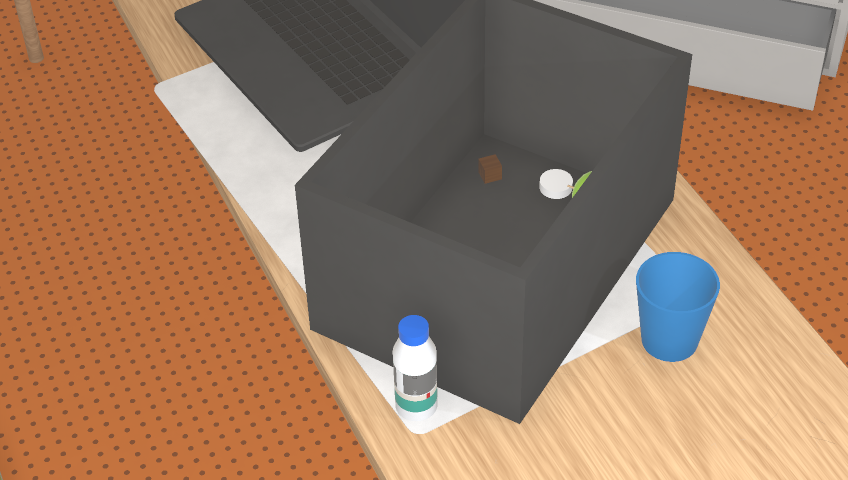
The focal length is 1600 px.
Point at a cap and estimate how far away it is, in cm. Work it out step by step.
Location: (556, 183)
Endpoints: (540, 184), (572, 184)
Apparent span = 572 − 540 = 32 px
Physical span ≈ 3.8 cm
Distance from the camera = focal length × physical span / apparent span = 1600 × 3.8 / 32 = 190.0 cm
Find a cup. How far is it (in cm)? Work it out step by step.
Location: (675, 292)
Endpoints: (678, 252), (678, 360)
Apparent span = 360 − 252 = 108 px
Physical span ≈ 11.5 cm
Distance from the camera = focal length × physical span / apparent span = 1600 × 11.5 / 108 = 170.4 cm
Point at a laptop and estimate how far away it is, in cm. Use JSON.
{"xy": [312, 54], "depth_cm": 205.3}
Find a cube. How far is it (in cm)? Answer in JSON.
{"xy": [490, 168], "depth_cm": 188.1}
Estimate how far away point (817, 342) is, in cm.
171.9
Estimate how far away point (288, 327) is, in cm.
256.3
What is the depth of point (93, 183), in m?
2.81
